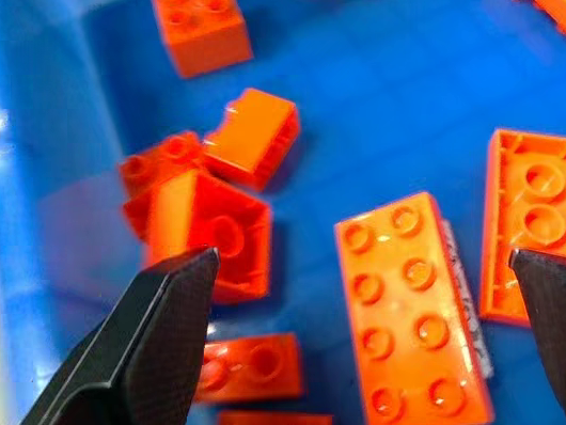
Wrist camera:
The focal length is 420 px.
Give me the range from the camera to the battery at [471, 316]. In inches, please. 4.6 in
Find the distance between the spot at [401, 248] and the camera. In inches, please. 4.7 in
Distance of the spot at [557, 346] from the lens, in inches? 3.2 in
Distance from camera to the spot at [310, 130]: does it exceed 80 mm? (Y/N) Y
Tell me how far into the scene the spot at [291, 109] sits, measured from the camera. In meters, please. 0.150 m
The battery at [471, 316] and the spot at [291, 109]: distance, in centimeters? 9.0 cm
